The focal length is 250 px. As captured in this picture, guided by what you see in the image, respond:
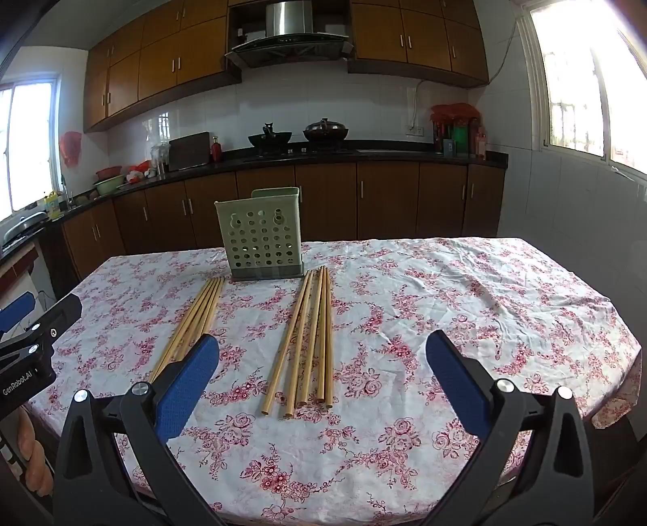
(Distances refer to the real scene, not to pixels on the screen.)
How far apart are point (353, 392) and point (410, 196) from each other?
1.518m

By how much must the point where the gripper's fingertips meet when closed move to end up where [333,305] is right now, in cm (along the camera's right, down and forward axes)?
(1.3, 2.3, 22.0)

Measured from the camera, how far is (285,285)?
1.322 ft

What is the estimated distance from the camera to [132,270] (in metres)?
0.467

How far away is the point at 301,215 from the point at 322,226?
0.154 m

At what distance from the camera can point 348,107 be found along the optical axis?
1745 mm

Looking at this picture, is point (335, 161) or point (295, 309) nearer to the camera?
point (295, 309)

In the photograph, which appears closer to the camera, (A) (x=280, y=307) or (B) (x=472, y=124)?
(A) (x=280, y=307)

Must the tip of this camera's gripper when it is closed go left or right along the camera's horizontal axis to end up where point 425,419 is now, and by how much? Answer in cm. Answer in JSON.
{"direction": "right", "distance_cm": 9.3}

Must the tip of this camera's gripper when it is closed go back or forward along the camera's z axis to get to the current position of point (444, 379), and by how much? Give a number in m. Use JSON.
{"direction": "back", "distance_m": 0.042}

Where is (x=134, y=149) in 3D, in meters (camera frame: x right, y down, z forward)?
(-1.884, -1.135, 1.768)

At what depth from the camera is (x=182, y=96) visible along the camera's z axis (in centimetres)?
156.1

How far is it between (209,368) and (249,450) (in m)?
0.130

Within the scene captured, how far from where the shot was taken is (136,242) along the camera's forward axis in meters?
1.603

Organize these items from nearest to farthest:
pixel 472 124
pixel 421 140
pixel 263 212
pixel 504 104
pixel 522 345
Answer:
pixel 522 345
pixel 263 212
pixel 504 104
pixel 472 124
pixel 421 140

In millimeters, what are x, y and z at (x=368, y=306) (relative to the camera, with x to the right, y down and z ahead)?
(64, 61, 341)

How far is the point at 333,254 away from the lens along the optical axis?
19.69 inches

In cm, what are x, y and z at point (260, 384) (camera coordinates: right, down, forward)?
(-6.4, 12.5, 23.0)

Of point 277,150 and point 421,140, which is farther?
point 421,140

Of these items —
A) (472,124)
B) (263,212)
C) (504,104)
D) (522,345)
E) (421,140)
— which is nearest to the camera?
(522,345)

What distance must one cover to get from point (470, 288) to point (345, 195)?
1.253 metres

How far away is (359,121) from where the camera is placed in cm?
180.1

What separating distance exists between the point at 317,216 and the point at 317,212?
3.0 centimetres

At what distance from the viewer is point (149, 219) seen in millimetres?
1526

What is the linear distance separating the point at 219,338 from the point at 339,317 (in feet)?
0.523

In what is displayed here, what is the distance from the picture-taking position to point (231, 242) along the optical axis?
0.390 metres

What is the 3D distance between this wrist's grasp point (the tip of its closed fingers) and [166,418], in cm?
9.0
